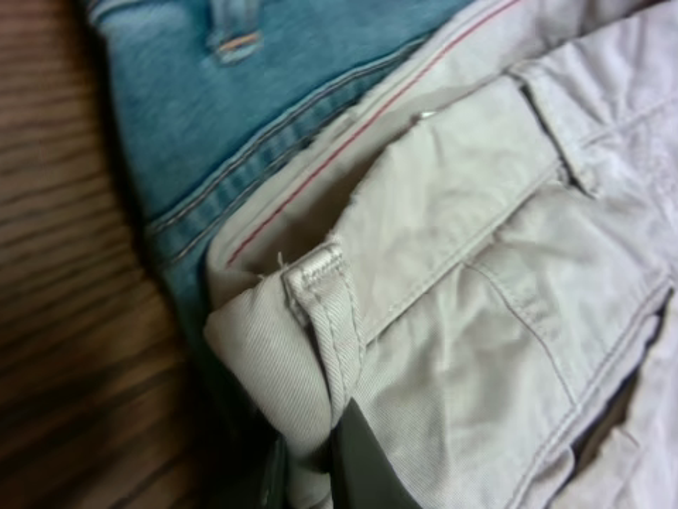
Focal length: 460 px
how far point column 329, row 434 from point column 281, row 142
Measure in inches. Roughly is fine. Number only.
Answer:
3
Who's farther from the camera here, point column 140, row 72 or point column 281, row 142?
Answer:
point column 281, row 142
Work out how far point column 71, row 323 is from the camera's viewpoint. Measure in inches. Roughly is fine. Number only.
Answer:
4
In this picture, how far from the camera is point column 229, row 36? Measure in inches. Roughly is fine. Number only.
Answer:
4
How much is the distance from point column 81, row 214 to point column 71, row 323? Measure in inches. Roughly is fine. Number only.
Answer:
1
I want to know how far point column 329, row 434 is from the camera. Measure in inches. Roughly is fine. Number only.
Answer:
3
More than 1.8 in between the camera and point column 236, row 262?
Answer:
yes
